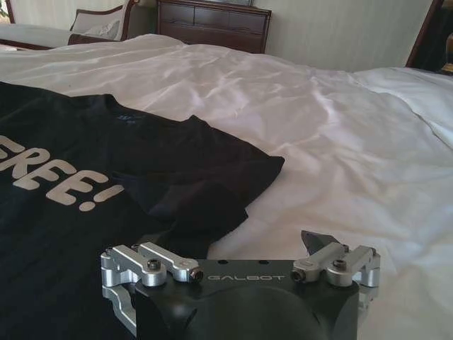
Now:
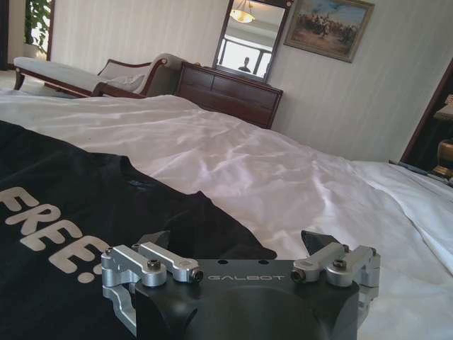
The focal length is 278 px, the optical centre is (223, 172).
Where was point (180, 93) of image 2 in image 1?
[161, 32]
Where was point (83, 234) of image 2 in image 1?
[77, 170]
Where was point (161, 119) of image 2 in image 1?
[143, 58]
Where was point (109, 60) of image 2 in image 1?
[77, 11]
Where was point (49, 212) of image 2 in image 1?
[38, 154]
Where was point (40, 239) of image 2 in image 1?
[33, 179]
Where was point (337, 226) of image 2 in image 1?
[343, 130]
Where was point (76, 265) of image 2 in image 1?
[74, 197]
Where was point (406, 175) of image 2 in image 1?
[413, 74]
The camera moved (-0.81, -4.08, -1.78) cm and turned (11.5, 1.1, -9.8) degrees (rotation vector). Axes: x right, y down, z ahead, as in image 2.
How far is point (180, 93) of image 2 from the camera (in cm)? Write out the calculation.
Same point in image 1: (161, 32)
Lens distortion: small
With the camera's turn undone = (161, 32) rotated by (-11.5, -1.1, 9.8) degrees = (179, 88)
Shift in y = 88 - 93 = -5 px, too small to triangulate
Depth ≈ 307.9 cm
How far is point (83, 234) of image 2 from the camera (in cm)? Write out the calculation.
Same point in image 1: (77, 170)
Lens distortion: small
With the camera's turn undone = (77, 170) rotated by (-11.5, -1.1, 9.8) degrees = (66, 200)
Shift in y = 200 - 234 = -34 px
Pixels from centre = 200 - 172 = 28 px
Depth = (focal length * move down - pixels from centre * move ahead) / shift = (278 * (-4.08) - 28 * (-1.78)) / (-34) = (-1134.24 - (-49.84)) / (-34) = -1084.4 / (-34) = 31.9 cm
